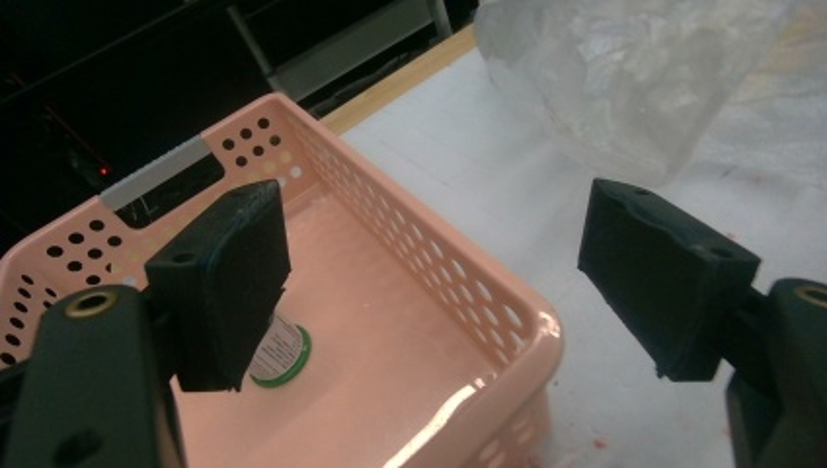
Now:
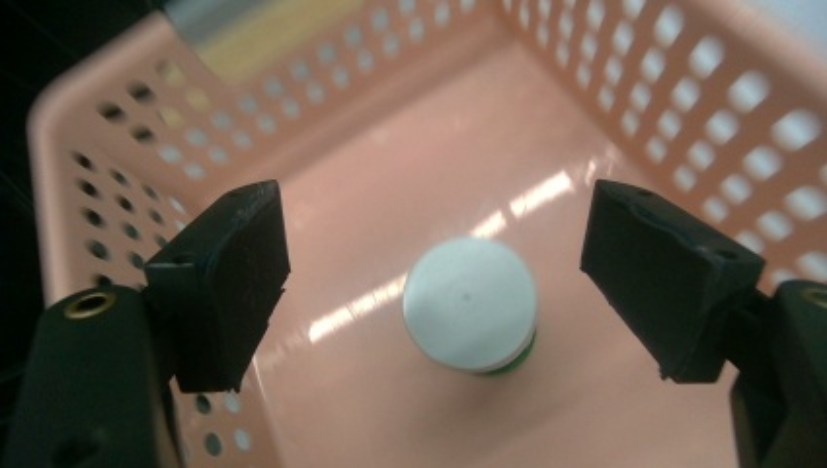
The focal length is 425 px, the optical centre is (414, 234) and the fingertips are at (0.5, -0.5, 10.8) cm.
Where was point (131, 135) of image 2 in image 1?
[66, 267]
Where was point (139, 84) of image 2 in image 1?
[77, 235]
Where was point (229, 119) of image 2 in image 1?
[137, 255]
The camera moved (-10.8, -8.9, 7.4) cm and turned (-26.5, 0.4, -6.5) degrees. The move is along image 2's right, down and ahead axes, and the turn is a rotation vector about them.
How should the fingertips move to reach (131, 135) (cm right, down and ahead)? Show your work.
Same point in image 1: (66, 267)
Lens distortion: small
Without the rotation = (66, 267) rotated by (26.5, -0.4, 6.5) degrees = (36, 15)
Disparity in y = 15 - 135 = -120 px
Pixels from centre = 15 - 234 = -219 px
Depth = (focal length * move down - pixels from centre * move ahead) / disparity = (425 * (-8.9) - (-219) * 7.4) / (-120) = (-3782.5 - (-1620.6)) / (-120) = -2161.9 / (-120) = 18.0 cm
Right of the camera ≈ -12.1 cm
Down from the camera ≈ -4.3 cm
From the fingertips = (right, down, depth) - fingertips = (-12.1, -4.3, 18.0) - (0.5, -0.5, 10.8) = (-12.6, -3.8, 7.2) cm
Is that point where the fingertips would close? no
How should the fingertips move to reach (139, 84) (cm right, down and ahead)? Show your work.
Same point in image 1: (77, 235)
Lens distortion: small
Without the rotation = (77, 235) rotated by (26.5, -0.4, 6.5) degrees = (38, -24)
Disparity in y = -24 - 84 = -108 px
Pixels from centre = -24 - 234 = -258 px
Depth = (focal length * move down - pixels from centre * move ahead) / disparity = (425 * (-8.9) - (-258) * 7.4) / (-108) = (-3782.5 - (-1909.2)) / (-108) = -1873.3 / (-108) = 17.3 cm
Right of the camera = (x - centre x) * depth / focal length = (139 - 414) * 17.3 / 425 = -11.2 cm
Down from the camera = (y - centre y) * depth / focal length = (84 - 234) * 17.3 / 425 = -6.1 cm
From the fingertips = (right, down, depth) - fingertips = (-11.2, -6.1, 17.3) - (0.5, -0.5, 10.8) = (-11.7, -5.6, 6.5) cm
Is that point where the fingertips would close? no
